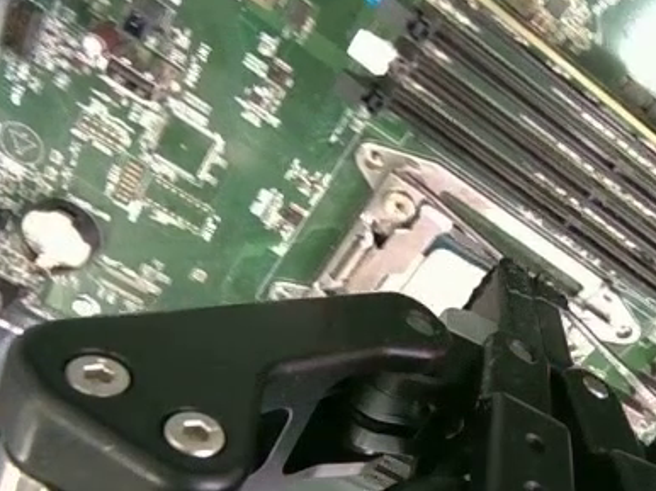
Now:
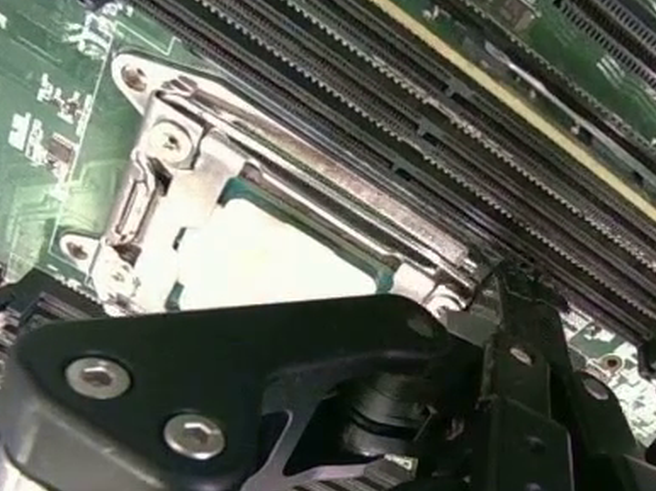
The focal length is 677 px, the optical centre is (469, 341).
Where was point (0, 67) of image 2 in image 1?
[262, 155]
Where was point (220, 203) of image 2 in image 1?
[424, 253]
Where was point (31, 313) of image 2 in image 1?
hidden
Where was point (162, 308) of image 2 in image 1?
hidden
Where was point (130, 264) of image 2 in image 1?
hidden
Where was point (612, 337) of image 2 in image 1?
out of view
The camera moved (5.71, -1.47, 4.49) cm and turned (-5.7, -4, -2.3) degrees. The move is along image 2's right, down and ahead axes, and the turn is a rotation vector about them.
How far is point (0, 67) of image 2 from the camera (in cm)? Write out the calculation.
In image 1: (262, 155)
Lens distortion: too large to triangulate
Depth by eye ≈ 14.1 cm
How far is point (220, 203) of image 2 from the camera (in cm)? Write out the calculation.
In image 1: (424, 253)
Lens distortion: small
Without the rotation = (424, 253) rotated by (5.7, 4, 2.3) degrees = (476, 183)
Parallax in x = 476 − 220 = 256 px
Pixels from centre = 476 − 469 = 7 px
Depth = (focal length × move right − pixels from centre × move ahead) / parallax = (677 × 5.71 − 7 × 4.49) / 256 = (3865.67 − 31.43) / 256 = 3834.24 / 256 = 15.0 cm
